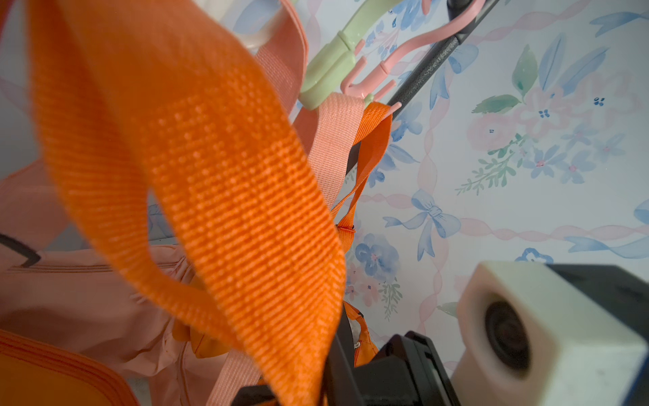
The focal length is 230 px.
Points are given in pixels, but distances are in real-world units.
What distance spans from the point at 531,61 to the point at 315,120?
62.3 cm

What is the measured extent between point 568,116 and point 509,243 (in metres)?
0.273

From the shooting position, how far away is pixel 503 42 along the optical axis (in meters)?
0.521

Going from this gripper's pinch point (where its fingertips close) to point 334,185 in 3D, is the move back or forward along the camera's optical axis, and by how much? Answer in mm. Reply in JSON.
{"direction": "forward", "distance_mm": 73}

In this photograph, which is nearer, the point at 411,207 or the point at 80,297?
the point at 80,297

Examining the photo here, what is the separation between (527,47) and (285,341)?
2.399 ft

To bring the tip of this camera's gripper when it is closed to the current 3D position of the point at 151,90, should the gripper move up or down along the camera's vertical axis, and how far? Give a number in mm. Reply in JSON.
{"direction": "up", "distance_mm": 74}

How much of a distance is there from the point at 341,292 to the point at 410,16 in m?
0.584

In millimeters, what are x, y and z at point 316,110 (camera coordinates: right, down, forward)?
(-2, -61, 154)

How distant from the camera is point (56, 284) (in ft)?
0.837

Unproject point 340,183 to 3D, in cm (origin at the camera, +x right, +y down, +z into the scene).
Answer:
(1.6, -1.6, 17.0)

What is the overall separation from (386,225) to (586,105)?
0.486m

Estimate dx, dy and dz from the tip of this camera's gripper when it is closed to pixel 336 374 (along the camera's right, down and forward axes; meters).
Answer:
(0.005, -0.004, -0.027)

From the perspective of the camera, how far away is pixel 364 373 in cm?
10.4

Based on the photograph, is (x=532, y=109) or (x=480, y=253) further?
(x=480, y=253)

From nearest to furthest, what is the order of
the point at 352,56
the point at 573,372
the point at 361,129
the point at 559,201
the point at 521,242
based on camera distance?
the point at 573,372 → the point at 352,56 → the point at 361,129 → the point at 559,201 → the point at 521,242

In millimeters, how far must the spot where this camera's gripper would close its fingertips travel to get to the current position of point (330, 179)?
99

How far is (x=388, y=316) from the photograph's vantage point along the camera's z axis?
2.426 feet

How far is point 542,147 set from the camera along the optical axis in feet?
1.617

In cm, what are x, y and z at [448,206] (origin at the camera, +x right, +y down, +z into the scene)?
(34.8, -0.2, 61.2)

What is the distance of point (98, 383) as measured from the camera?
0.222 m

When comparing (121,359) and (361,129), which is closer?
(361,129)

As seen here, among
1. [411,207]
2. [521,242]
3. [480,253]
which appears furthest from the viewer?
[411,207]

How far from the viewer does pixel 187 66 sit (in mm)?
50

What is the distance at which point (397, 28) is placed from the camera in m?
0.473

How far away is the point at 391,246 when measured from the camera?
0.719 metres

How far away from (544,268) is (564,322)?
0.060 feet
